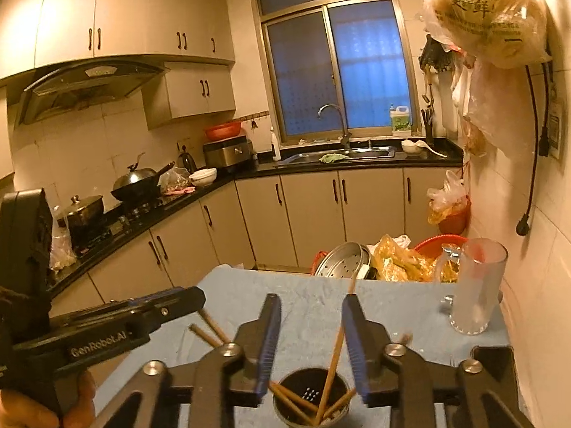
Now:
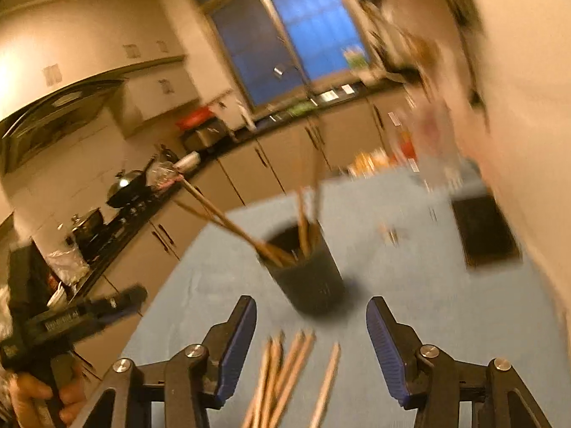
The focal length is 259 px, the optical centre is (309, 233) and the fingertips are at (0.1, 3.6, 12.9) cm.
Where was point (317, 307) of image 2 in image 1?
out of view
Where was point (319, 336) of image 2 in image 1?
out of view
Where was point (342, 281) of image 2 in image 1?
[349, 423]
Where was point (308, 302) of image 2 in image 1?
out of view
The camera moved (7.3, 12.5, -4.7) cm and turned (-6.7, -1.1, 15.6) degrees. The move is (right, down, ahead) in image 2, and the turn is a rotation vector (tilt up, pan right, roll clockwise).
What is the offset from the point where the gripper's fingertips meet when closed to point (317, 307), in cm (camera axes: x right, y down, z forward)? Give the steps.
Match in image 1: out of view, so can't triangulate
Depth by eye ≈ 30.4 cm
Right of the camera ≈ 1.0 cm
Down from the camera ≈ 9.0 cm
From the fingertips = (right, down, depth) - fingertips = (1.0, 9.0, 30.4) - (0.1, 3.6, 12.9) = (0.9, 5.4, 17.5) cm
Between the fingers? no
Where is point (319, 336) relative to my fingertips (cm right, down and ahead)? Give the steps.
Match in image 1: out of view, so can't triangulate
Depth by eye ≈ 28.9 cm
Right of the camera ≈ 1.2 cm
Down from the camera ≈ 12.1 cm
From the fingertips = (right, down, depth) - fingertips = (1.2, 12.1, 28.9) - (0.1, 3.6, 12.9) = (1.1, 8.5, 16.0) cm
Between the fingers? no
